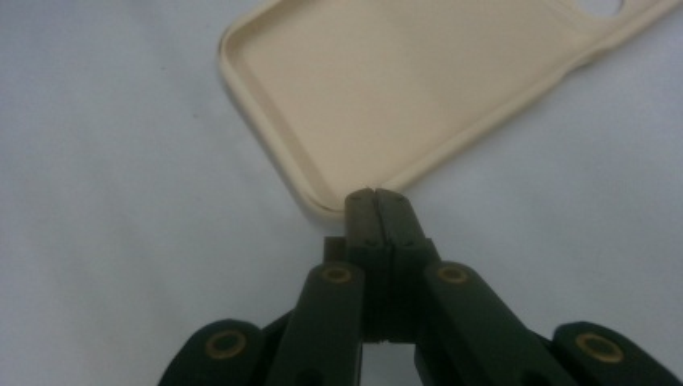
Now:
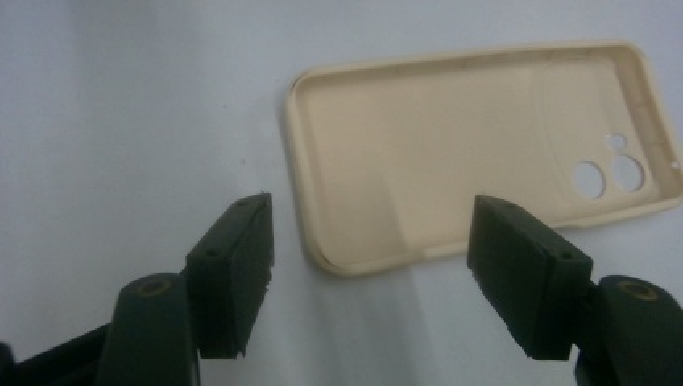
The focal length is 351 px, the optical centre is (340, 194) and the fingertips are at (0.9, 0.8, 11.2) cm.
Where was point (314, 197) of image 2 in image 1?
[289, 154]
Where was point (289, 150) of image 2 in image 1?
[246, 118]
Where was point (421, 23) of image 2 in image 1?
out of view
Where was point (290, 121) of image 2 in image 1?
[233, 87]
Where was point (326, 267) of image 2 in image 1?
[329, 215]
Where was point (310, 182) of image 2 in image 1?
[279, 141]
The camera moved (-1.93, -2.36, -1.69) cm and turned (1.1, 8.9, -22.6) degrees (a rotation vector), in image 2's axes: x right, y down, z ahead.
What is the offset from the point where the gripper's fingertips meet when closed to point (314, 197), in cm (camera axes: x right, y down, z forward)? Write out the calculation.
In image 1: (289, 154)
Lens distortion: small
Corrected for the turn = (289, 154) rotated by (-1.1, -8.9, 22.6) degrees = (252, 132)
Shift in y = 132 - 197 = -65 px
Pixels from centre = 132 - 194 = -62 px
Depth = (focal length × move down - pixels from centre × move ahead) / shift = (351 × (-2.36) - (-62) × (-1.69)) / (-65) = (-828.36 - 104.78) / (-65) = -933.14 / (-65) = 14.4 cm
Right of the camera = (x - centre x) × depth / focal length = (314 - 340) × 14.4 / 351 = -1.1 cm
Down from the camera = (y - centre y) × depth / focal length = (197 - 194) × 14.4 / 351 = 0.1 cm
From the fingertips = (right, down, depth) - fingertips = (-1.1, 0.1, 14.4) - (0.9, 0.8, 11.2) = (-2.0, -0.7, 3.2) cm
Would closing now pinch that exact spot? no
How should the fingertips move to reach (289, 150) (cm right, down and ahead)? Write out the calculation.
In image 1: (246, 118)
Lens distortion: small
Corrected for the turn = (246, 118) rotated by (-1.1, -8.9, 22.6) degrees = (224, 79)
Shift in y = 79 - 150 = -71 px
Pixels from centre = 79 - 194 = -115 px
Depth = (focal length × move down - pixels from centre × move ahead) / shift = (351 × (-2.36) - (-115) × (-1.69)) / (-71) = (-828.36 - 194.35) / (-71) = -1022.71 / (-71) = 14.4 cm
Right of the camera = (x - centre x) × depth / focal length = (289 - 340) × 14.4 / 351 = -2.1 cm
Down from the camera = (y - centre y) × depth / focal length = (150 - 194) × 14.4 / 351 = -1.8 cm
From the fingertips = (right, down, depth) - fingertips = (-2.1, -1.8, 14.4) - (0.9, 0.8, 11.2) = (-3.0, -2.6, 3.2) cm
Would closing now pinch that exact spot? no
